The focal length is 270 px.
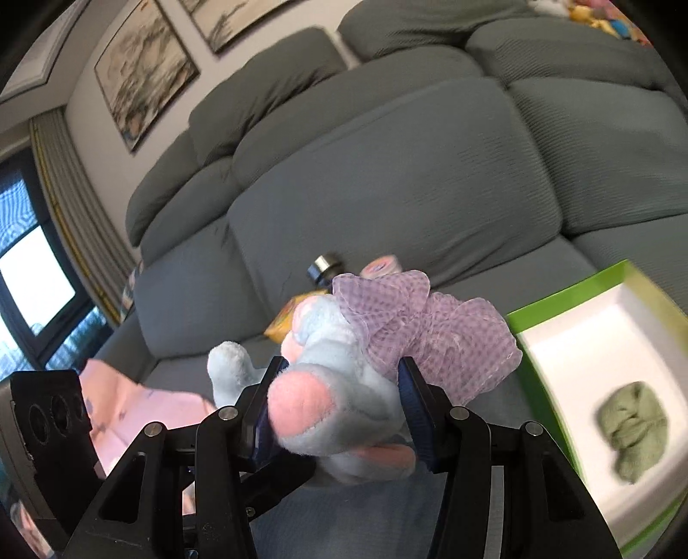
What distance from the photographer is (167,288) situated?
2.350 ft

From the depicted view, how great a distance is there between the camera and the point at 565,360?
0.210 metres

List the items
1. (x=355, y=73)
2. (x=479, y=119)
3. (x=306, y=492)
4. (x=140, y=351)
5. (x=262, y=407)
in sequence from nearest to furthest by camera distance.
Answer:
(x=262, y=407) < (x=306, y=492) < (x=479, y=119) < (x=355, y=73) < (x=140, y=351)

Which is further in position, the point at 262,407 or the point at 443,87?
the point at 443,87

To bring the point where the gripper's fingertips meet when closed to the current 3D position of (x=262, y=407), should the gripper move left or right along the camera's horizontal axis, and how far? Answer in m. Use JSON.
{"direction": "left", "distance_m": 0.028}

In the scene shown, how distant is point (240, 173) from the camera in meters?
0.632

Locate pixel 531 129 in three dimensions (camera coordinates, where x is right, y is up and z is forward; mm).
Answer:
(359, 311, 332)

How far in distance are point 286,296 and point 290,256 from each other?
9.5cm

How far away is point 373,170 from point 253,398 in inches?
16.61

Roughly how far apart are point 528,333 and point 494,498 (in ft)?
0.580

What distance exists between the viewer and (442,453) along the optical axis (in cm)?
6.4

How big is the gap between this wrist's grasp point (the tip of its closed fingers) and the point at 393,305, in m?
0.041

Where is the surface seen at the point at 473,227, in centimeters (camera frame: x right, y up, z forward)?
(21.8, 10.9, 39.1)

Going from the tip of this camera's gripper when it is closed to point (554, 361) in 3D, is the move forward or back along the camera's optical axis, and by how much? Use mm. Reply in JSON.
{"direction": "forward", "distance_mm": 89}

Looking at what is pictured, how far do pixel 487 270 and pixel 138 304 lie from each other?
3.737 ft

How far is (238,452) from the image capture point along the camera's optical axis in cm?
6.5

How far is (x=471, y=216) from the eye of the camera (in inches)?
15.20

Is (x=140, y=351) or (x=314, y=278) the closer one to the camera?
(x=314, y=278)

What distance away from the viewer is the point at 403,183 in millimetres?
403

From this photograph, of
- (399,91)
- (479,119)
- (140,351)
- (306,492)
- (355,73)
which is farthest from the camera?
(140,351)

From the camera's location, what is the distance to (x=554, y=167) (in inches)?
13.19

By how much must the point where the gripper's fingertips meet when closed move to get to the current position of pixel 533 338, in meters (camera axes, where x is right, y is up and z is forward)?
(0.214, -0.014, 0.109)

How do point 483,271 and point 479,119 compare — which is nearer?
point 479,119

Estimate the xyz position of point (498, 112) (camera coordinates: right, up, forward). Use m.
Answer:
(0.268, 0.310, 0.315)

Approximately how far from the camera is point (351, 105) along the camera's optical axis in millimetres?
471

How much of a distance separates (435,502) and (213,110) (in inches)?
39.35

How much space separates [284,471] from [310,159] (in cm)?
50.5
